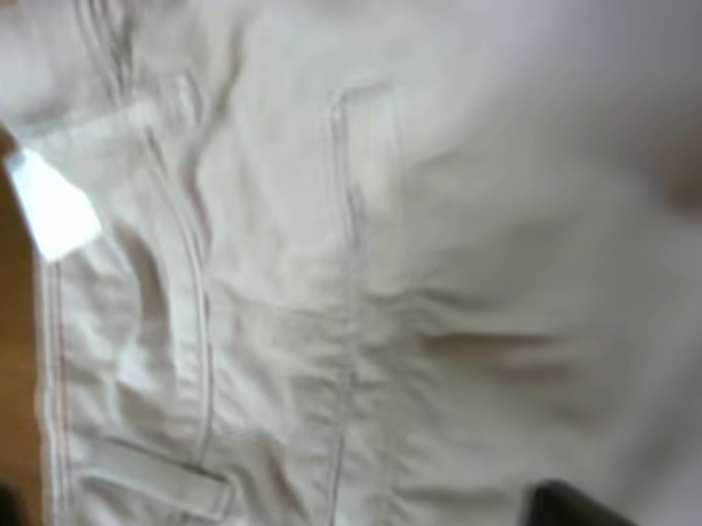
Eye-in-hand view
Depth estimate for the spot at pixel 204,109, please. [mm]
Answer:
229 mm
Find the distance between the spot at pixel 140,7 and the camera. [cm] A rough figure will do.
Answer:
23 cm
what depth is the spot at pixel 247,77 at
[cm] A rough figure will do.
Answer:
22 cm
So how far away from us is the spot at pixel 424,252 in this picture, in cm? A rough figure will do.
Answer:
21 cm
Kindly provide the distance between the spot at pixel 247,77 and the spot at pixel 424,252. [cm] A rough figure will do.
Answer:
8 cm
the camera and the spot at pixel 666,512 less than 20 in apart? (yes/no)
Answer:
Yes
